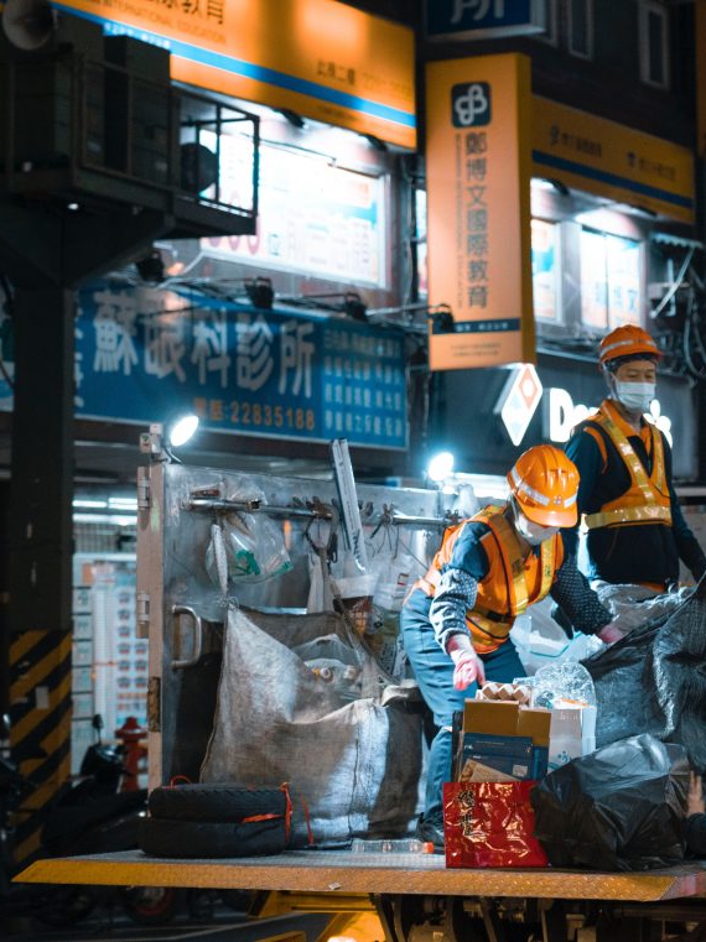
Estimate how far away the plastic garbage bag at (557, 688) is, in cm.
750.8
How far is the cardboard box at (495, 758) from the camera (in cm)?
689.1
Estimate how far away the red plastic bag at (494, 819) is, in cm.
680.1
